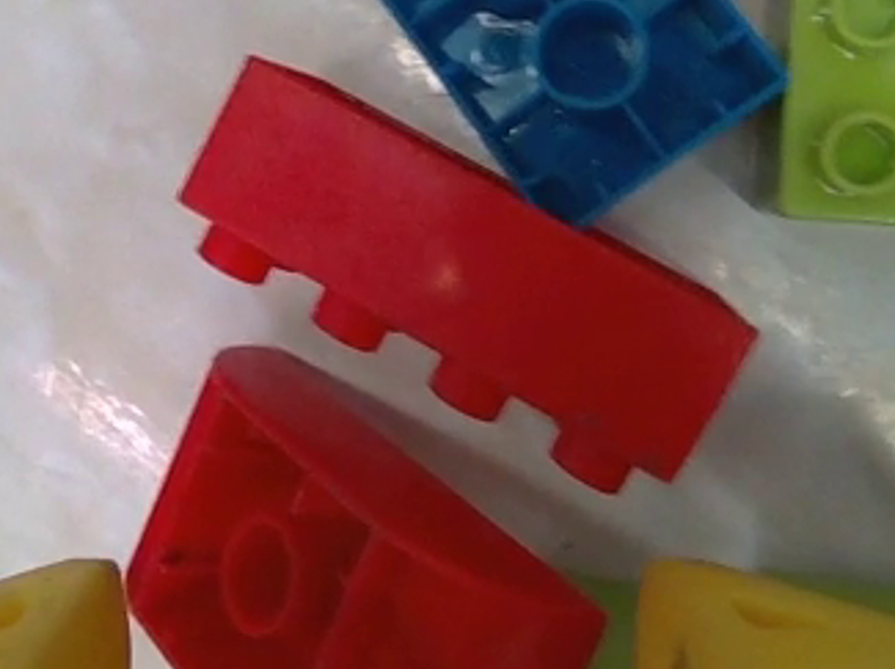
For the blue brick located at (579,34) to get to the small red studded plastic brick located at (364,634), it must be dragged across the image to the left.
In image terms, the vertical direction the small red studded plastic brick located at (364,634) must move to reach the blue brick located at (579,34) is up.
